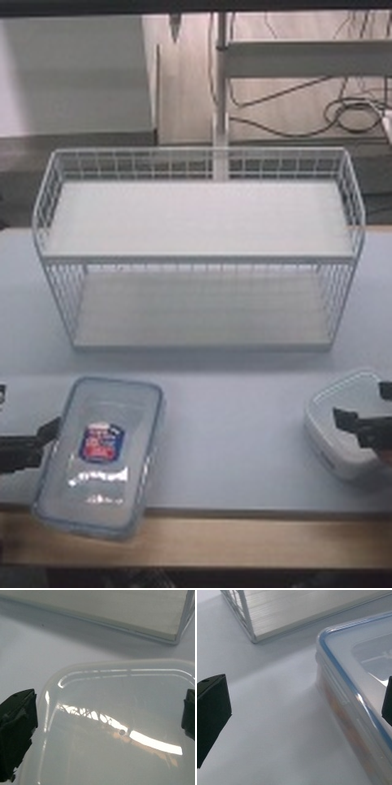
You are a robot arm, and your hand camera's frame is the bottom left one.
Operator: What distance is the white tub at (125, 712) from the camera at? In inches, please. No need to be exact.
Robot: 7in
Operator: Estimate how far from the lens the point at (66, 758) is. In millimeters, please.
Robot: 170mm
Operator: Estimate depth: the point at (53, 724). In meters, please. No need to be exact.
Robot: 0.19m
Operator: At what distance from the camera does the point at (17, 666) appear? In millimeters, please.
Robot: 252mm
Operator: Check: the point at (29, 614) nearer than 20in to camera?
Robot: yes
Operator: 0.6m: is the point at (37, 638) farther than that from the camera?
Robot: no
